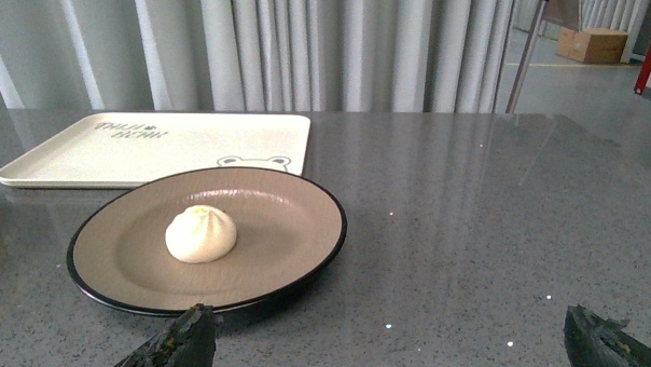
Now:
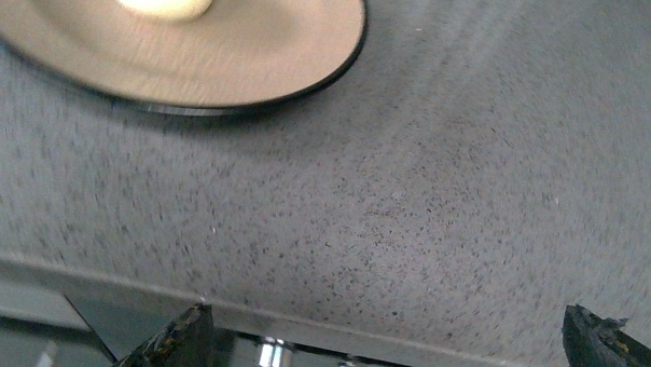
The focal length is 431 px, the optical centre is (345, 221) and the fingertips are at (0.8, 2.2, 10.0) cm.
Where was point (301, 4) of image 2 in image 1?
[296, 223]
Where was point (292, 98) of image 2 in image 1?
[304, 280]
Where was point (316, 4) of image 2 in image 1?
[307, 219]
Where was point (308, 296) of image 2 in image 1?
out of view
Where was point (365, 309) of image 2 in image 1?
out of view
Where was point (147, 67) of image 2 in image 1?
[200, 292]
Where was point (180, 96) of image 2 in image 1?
[224, 301]
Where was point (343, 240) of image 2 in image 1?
out of view
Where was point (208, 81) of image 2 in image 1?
[243, 288]
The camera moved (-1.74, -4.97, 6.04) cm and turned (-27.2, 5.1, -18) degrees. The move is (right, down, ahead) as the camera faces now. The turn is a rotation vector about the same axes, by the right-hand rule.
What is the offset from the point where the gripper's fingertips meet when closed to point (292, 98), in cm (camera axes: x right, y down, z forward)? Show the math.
Same point in image 1: (304, 280)
Lens distortion: small
Corrected for the turn = (304, 280) rotated by (27.2, -5.1, 18) degrees = (278, 48)
Shift in y = 48 - 98 = -50 px
Pixels from centre = 48 - 221 = -173 px
Depth = (focal length * move down - pixels from centre * move ahead) / shift = (431 * (-4.97) - (-173) * 6.04) / (-50) = (-2142.07 - (-1044.92)) / (-50) = -1097.15 / (-50) = 21.9 cm
Right of the camera = (x - centre x) * depth / focal length = (292 - 345) * 21.9 / 431 = -2.7 cm
Down from the camera = (y - centre y) * depth / focal length = (98 - 221) * 21.9 / 431 = -6.2 cm
Offset = (right, down, depth) - fingertips = (-2.7, -6.2, 21.9) - (0.8, 2.2, 10.0) = (-3.5, -8.4, 11.9) cm
Is that point where the fingertips would close? no
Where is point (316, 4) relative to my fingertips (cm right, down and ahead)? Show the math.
Same point in image 1: (307, 219)
Lens distortion: small, but the shift is too small to rely on once the turn is undone
Depth by eye ≈ 28.5 cm
Right of the camera = (x - centre x) * depth / focal length = (316 - 345) * 28.5 / 431 = -1.9 cm
Down from the camera = (y - centre y) * depth / focal length = (4 - 221) * 28.5 / 431 = -14.3 cm
Offset = (right, down, depth) - fingertips = (-1.9, -14.3, 28.5) - (0.8, 2.2, 10.0) = (-2.7, -16.5, 18.5) cm
Is that point where the fingertips would close? no
